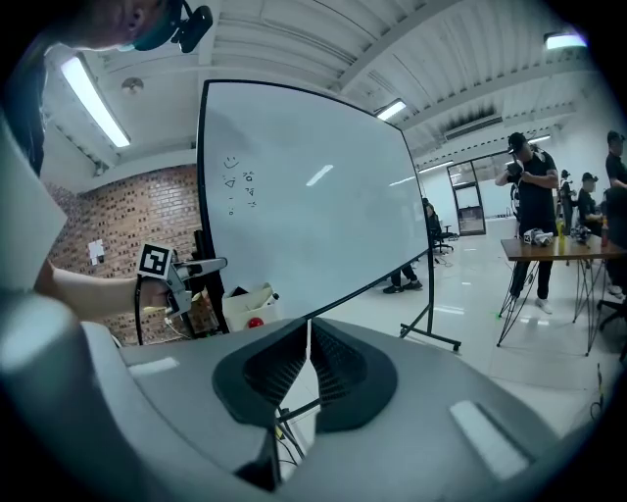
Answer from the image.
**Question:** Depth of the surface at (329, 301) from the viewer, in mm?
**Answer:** Roughly 451 mm.

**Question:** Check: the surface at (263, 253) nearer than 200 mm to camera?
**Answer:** No.

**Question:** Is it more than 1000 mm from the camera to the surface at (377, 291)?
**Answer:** Yes.

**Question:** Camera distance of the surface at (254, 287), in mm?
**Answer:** Roughly 349 mm.

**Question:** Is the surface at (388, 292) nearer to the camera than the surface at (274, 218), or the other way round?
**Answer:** The surface at (274, 218).

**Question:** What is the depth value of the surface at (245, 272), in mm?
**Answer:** Roughly 343 mm.

